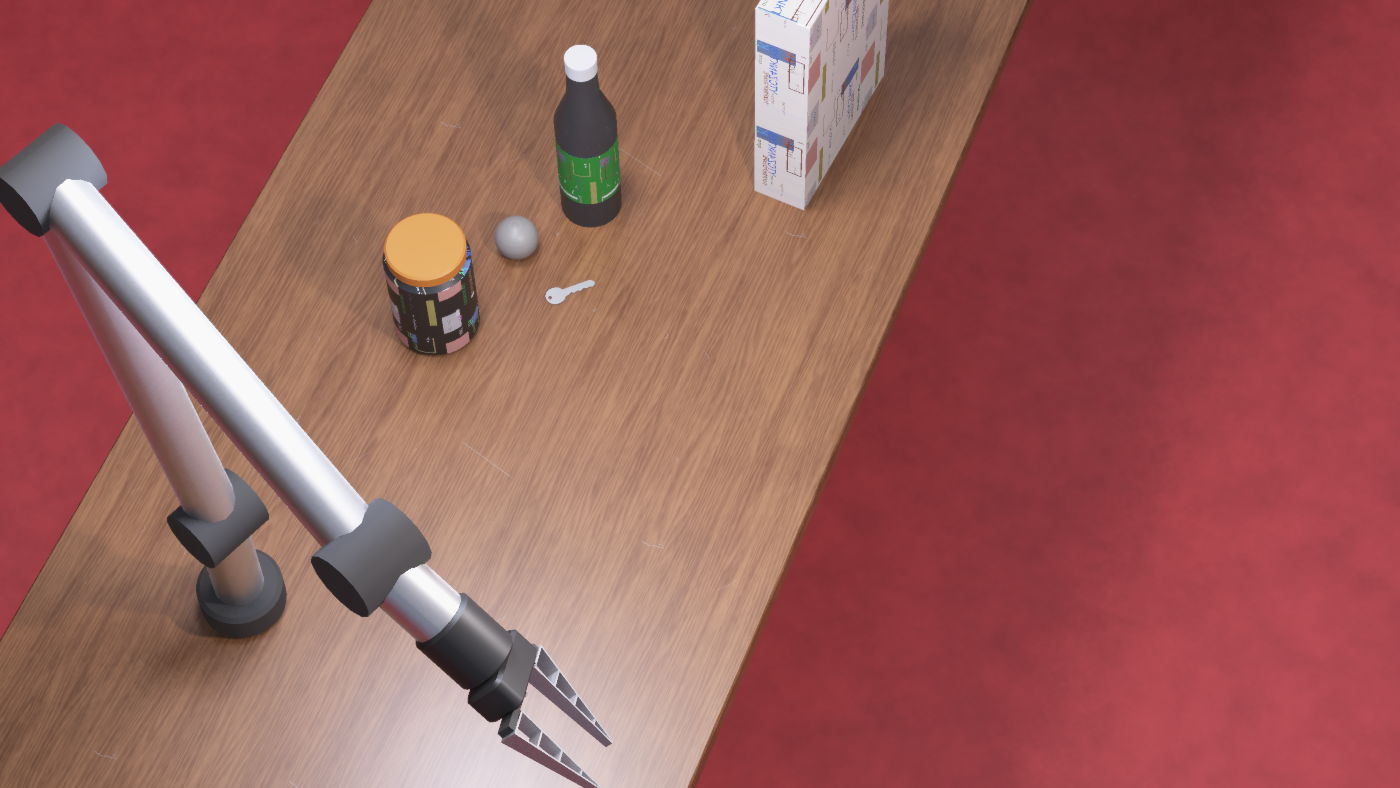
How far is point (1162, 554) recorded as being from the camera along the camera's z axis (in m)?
3.566

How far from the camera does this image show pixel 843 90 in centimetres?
281.9

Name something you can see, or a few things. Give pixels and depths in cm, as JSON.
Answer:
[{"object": "bottle", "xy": [587, 144], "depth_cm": 273.7}, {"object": "jar", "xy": [431, 284], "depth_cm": 267.4}]

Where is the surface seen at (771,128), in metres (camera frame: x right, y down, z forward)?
(0.068, -0.254, 2.773)

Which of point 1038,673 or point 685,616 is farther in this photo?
point 1038,673

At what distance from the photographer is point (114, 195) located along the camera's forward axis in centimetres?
386.9

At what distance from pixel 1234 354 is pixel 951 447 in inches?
15.46

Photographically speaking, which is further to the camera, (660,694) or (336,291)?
(336,291)

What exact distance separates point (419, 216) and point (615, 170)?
21.1cm

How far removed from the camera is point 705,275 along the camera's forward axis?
2.823 m

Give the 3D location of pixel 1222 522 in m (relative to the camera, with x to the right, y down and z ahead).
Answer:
(0.647, 0.159, 3.589)

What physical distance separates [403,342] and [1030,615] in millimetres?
1063

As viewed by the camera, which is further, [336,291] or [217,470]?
[336,291]

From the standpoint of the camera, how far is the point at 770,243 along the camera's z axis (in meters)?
2.841

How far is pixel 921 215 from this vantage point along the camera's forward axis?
2.857m

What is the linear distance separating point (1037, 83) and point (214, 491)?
5.907 feet

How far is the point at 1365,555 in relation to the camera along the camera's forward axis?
11.686 feet

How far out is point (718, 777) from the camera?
3418 millimetres
